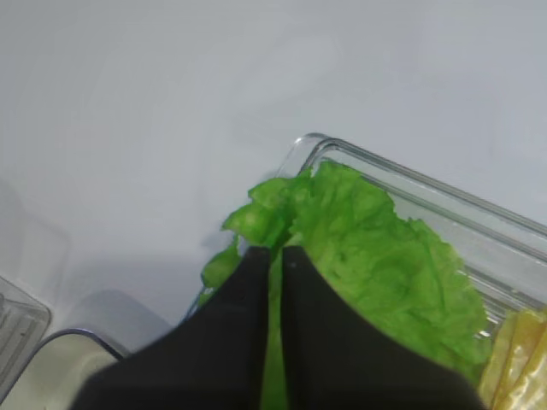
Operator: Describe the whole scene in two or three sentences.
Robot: A clear container holding ruffled green lettuce and something yellowish at the right sits on a plain, pale surface. Part of a round, whitish item and the edge of another clear container show at the lower left. A dark, out-of-focus shape, probably the gripper, covers the bottom middle of the view.
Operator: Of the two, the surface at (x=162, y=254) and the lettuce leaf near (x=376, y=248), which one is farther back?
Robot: the surface at (x=162, y=254)
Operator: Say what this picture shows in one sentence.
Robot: Ruffled green lettuce sits in a clear container on a pale surface, with a dark, blurry shape in the foreground.
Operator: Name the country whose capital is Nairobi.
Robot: Nairobi is the capital of Kenya.
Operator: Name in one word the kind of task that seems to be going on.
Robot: Cooking
